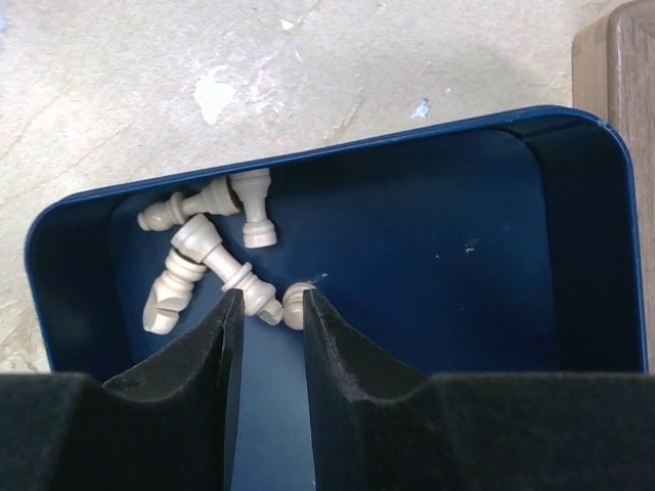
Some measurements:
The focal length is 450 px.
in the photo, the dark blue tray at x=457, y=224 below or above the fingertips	above
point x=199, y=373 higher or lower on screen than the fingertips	lower
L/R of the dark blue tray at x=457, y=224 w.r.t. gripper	right
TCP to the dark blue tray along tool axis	3.8 centimeters
